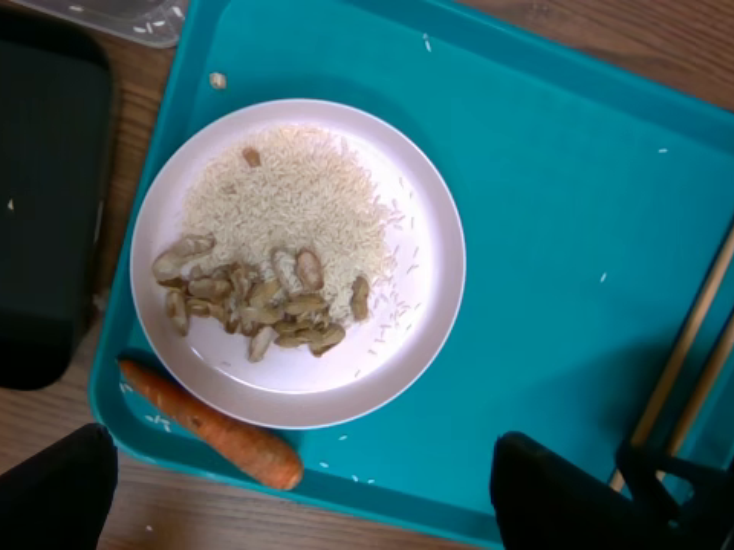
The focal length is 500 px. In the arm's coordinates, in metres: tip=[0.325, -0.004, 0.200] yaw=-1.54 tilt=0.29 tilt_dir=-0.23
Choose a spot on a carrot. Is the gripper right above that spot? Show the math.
Carrot: pixel (248, 445)
Spot straight below the gripper: (277, 278)
Gap right in the image ≈ -0.017 m
Gap up in the image ≈ -0.100 m
Image right, in the arm's axes = (cos(yaw), sin(yaw)) = (cos(-1.54), sin(-1.54)) = (0.031, -1.000)
Image up, in the arm's axes = (-sin(yaw), cos(yaw)) = (1.000, 0.031)
Move = gap right × image right + gap up × image up = -0.017 × (0.031, -1.000) + (-0.100) × (1.000, 0.031) = (-0.101, 0.014) m
Target = tip + move = (0.325, -0.004) + (-0.101, 0.014) = (0.224, 0.010) m
Length of the move = √((-0.101)² + 0.014²) = 0.102 m
Lined up (within 0.02 m)? 0.102 ≥ 0.02, so no
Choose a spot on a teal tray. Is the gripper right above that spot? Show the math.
Teal tray: pixel (598, 168)
Spot straight below the gripper: (277, 278)
Gap right in the image ≈ 0.194 m
Gap up in the image ≈ 0.064 m
Image right, in the arm's axes = (cos(yaw), sin(yaw)) = (cos(-1.54), sin(-1.54)) = (0.031, -1.000)
Image up, in the arm's axes = (-sin(yaw), cos(yaw)) = (1.000, 0.031)
Move = gap right × image right + gap up × image up = 0.194 × (0.031, -1.000) + 0.064 × (1.000, 0.031) = (0.070, -0.192) m
Target = tip + move = (0.325, -0.004) + (0.070, -0.192) = (0.395, -0.196) m
Length of the move = √(0.070² + (-0.192)²) = 0.204 m
Lined up (within 0.02 m)? 0.204 ≥ 0.02, so no
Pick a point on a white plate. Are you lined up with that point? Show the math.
White plate: pixel (295, 390)
Spot straight below the gripper: (277, 278)
Gap right in the image ≈ 0.013 m
Gap up in the image ≈ -0.073 m
Image right, in the arm's axes = (cos(yaw), sin(yaw)) = (cos(-1.54), sin(-1.54)) = (0.031, -1.000)
Image up, in the arm's axes = (-sin(yaw), cos(yaw)) = (1.000, 0.031)
Move = gap right × image right + gap up × image up = 0.013 × (0.031, -1.000) + (-0.073) × (1.000, 0.031) = (-0.073, -0.015) m
Target = tip + move = (0.325, -0.004) + (-0.073, -0.015) = (0.252, -0.019) m
Length of the move = √((-0.073)² + (-0.015)²) = 0.075 m
Lined up (within 0.02 m)? 0.075 ≥ 0.02, so no
